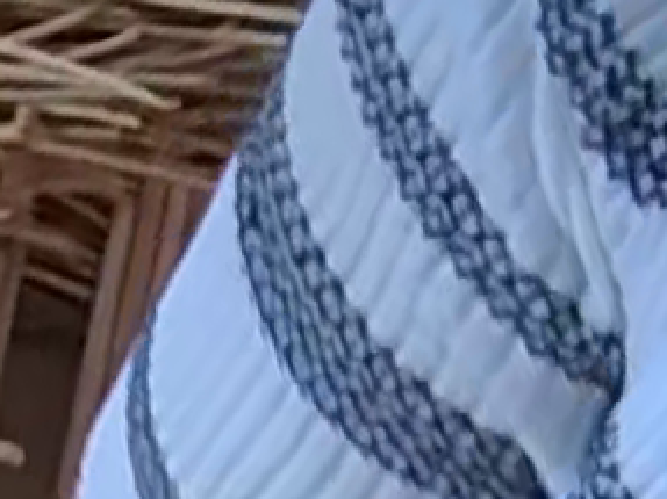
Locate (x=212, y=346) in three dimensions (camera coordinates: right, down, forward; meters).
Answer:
(-0.022, 0.018, 0.309)

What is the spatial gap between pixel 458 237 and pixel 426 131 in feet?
0.06

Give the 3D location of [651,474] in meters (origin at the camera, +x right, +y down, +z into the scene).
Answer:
(0.044, 0.031, 0.245)

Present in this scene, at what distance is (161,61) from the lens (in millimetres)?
1080

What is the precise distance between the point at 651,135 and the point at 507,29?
27 mm

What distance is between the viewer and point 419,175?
0.26m

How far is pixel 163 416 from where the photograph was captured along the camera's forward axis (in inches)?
12.56

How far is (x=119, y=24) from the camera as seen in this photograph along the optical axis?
107.0 centimetres

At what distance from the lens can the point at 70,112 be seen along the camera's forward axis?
3.444 ft

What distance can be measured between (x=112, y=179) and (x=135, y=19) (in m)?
0.10

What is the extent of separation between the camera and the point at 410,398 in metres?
0.28

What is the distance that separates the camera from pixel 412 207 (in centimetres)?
26.3

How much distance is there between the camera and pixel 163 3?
1.08 m

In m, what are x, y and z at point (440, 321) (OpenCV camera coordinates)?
(0.016, 0.011, 0.264)

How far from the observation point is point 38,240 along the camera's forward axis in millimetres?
1023

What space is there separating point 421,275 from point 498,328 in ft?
0.05

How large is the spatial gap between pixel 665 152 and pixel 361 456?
8.3 centimetres
